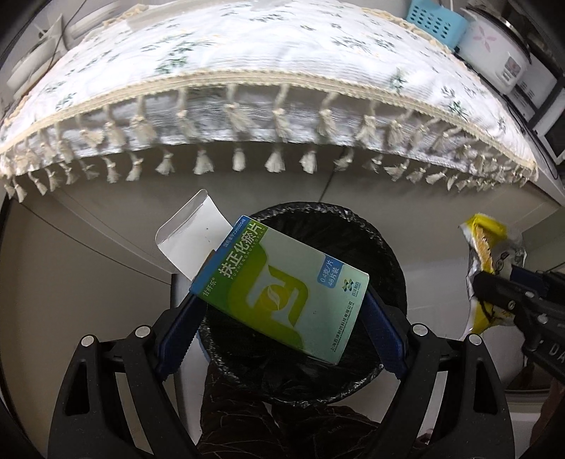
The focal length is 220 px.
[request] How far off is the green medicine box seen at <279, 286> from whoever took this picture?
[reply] Approximately 3.7in.
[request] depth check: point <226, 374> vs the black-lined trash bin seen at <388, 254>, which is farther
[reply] The black-lined trash bin seen at <388, 254>.
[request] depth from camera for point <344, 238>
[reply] Approximately 13.1in.
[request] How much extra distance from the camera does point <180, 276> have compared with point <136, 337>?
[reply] Approximately 29.7in.
